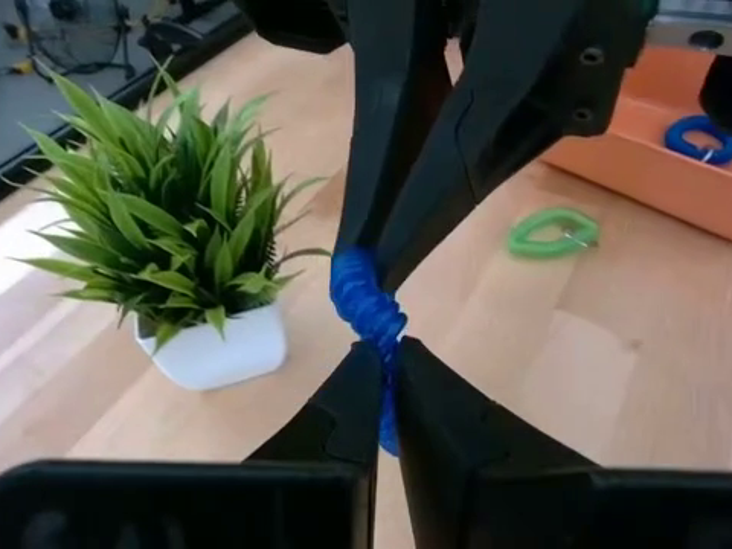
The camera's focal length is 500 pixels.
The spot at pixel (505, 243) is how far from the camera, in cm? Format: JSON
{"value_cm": 33.7}
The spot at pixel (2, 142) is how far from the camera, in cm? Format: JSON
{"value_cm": 188.3}
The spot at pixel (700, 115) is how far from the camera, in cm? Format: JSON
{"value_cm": 40.9}
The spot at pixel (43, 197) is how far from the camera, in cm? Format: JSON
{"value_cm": 38.6}
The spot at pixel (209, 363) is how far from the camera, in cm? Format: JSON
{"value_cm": 24.4}
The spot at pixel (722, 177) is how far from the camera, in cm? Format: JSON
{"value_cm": 30.2}
